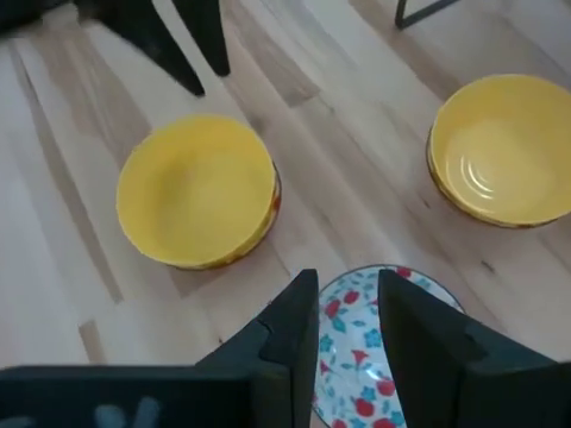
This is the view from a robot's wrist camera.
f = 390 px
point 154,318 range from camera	333 mm
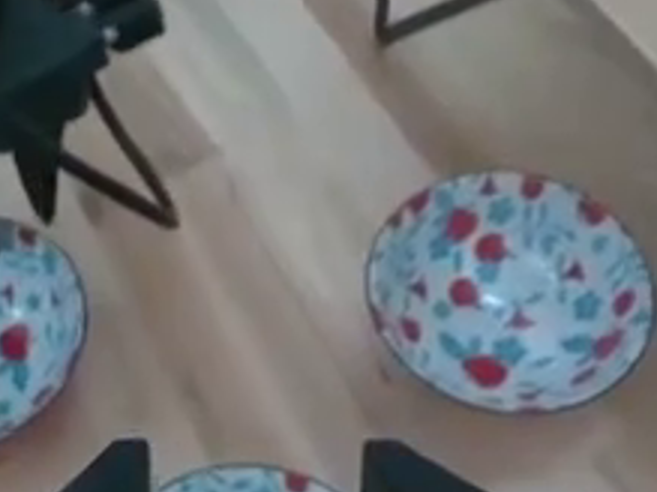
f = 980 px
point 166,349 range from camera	478 mm
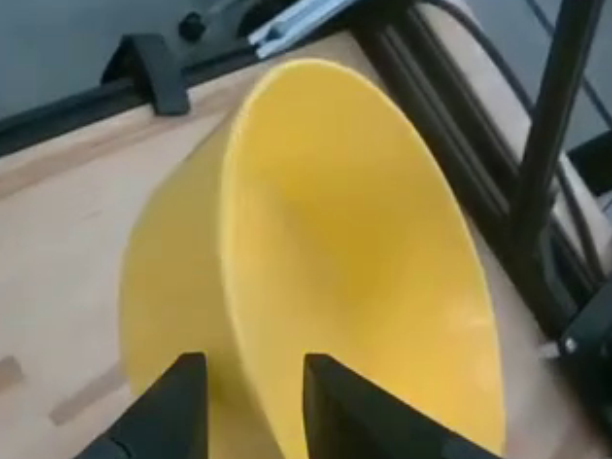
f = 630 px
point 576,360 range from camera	531 mm
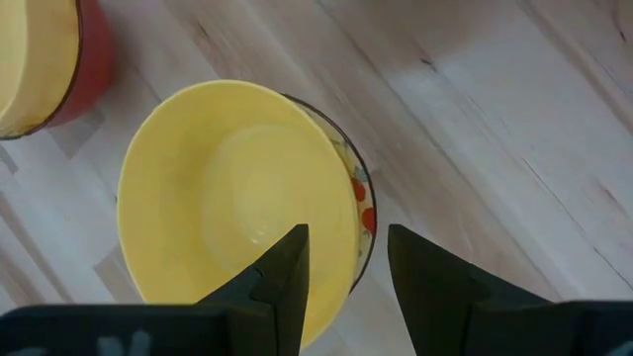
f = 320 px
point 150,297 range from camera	154 mm
